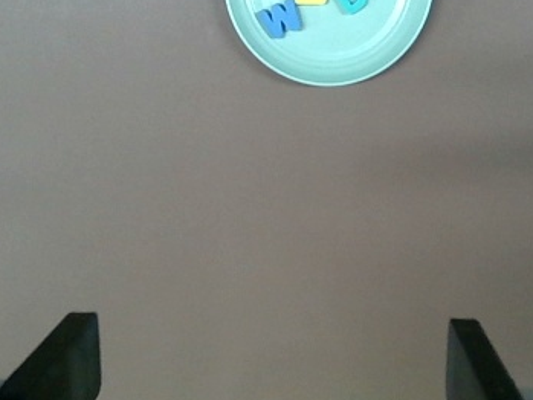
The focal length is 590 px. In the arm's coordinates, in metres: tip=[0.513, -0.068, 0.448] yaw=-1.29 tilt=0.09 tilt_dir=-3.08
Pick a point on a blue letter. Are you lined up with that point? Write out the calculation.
Blue letter: pixel (281, 19)
Where the gripper would land: (310, 105)
Gap right in the picture: about -0.025 m
Gap up in the picture: about 0.089 m
Picture right, in the arm's axes = (cos(yaw), sin(yaw)) = (cos(-1.29), sin(-1.29)) = (0.277, -0.961)
Picture up, in the arm's axes = (-sin(yaw), cos(yaw)) = (0.961, 0.277)
Move = gap right * picture right + gap up * picture up = -0.025 * (0.277, -0.961) + 0.089 * (0.961, 0.277) = (0.079, 0.049) m
Goal = tip + move = (0.513, -0.068) + (0.079, 0.049) = (0.592, -0.019) m
Distance to move = sqrt(0.079^2 + 0.049^2) = 0.093 m
Lined up (within 0.02 m)? 0.093 >= 0.02, so no
